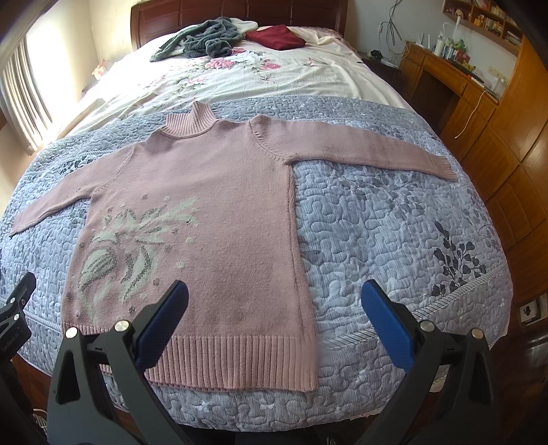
Question: Which has the larger distance to the camera, the surface at 259,173 or the surface at 360,380? Reply in plain English.
Answer: My answer is the surface at 259,173.

Question: I'd like to know how much farther the surface at 278,71 is than the surface at 197,152 from where the camera is. [centimeters] A rough figure will do. Reply in plain English.
Answer: Approximately 26 cm.

Question: Between the surface at 122,164 and the surface at 153,100, which is nearer the lens? Reply in plain English.
Answer: Pretty sure it's the surface at 122,164.

Question: Any idea how far the surface at 197,152 is from the surface at 278,71? [centimeters] A rough figure will do. Reply in plain English.
Answer: They're about 57 cm apart.

Question: Could you check if the surface at 435,194 is closer to the camera than 20 cm?
Answer: no

Question: The surface at 153,100 to the surface at 259,173, how far? [centimeters] A rough figure will do. Reply in plain English.
Answer: It's about 61 cm.

